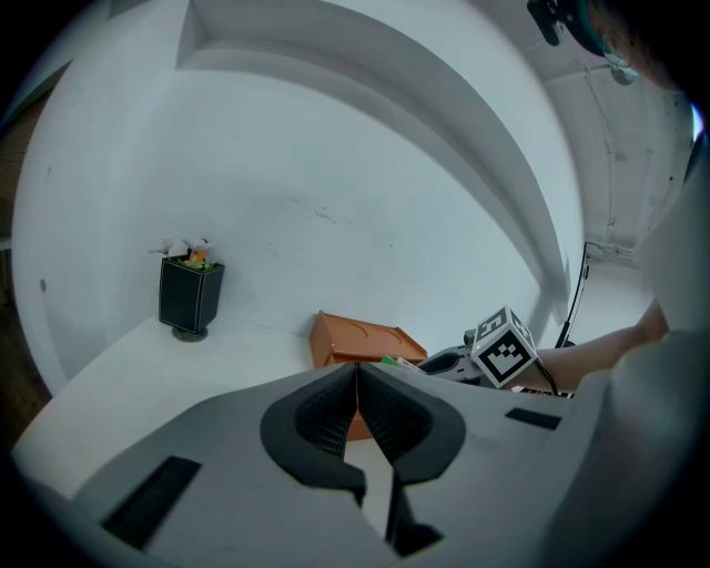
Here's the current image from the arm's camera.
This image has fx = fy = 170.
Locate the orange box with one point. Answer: (361, 338)
